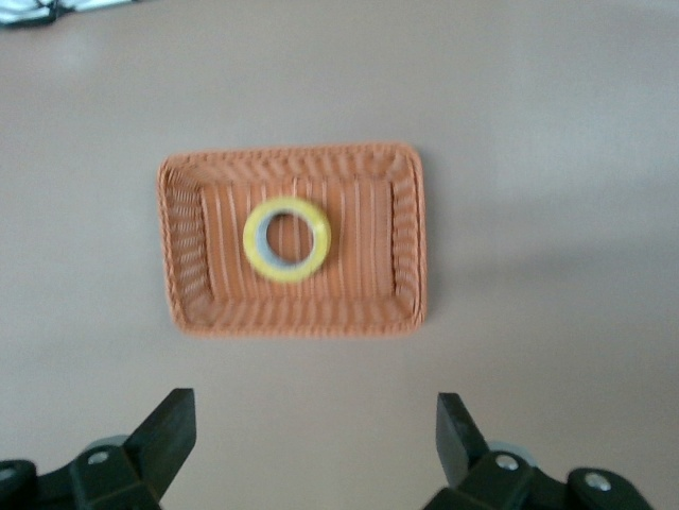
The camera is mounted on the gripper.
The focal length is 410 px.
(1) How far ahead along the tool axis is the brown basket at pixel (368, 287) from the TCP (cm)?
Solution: 42.8cm
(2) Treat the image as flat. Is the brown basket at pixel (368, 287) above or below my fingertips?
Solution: Above
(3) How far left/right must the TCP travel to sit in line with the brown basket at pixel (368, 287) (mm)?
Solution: Right 47mm
